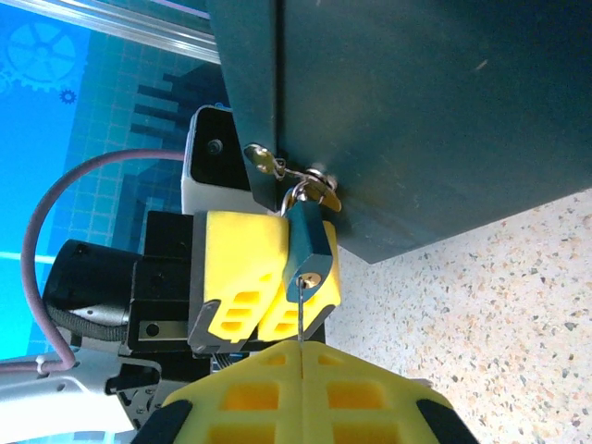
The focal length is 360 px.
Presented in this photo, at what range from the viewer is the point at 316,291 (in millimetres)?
134

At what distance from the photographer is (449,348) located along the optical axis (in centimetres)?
20.0

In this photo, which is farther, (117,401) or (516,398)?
(117,401)

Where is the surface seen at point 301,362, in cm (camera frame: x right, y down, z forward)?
(0.1, 3.0, 7.8)

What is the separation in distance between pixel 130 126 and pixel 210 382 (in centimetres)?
80.3

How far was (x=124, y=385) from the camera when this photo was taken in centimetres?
26.0

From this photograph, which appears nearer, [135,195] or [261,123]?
[261,123]

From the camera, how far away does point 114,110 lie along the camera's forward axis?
0.752 meters

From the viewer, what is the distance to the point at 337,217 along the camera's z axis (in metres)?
0.155

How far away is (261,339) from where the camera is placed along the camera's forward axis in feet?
0.521

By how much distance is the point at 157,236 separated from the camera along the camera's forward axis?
178 millimetres

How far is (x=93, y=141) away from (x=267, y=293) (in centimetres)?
75.8

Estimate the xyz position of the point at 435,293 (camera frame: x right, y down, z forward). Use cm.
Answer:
(8.4, 4.1, 21.9)

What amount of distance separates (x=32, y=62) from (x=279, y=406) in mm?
907

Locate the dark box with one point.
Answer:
[417, 111]

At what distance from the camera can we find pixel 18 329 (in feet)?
2.227

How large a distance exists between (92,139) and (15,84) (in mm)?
169

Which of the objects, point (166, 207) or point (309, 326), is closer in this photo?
point (309, 326)
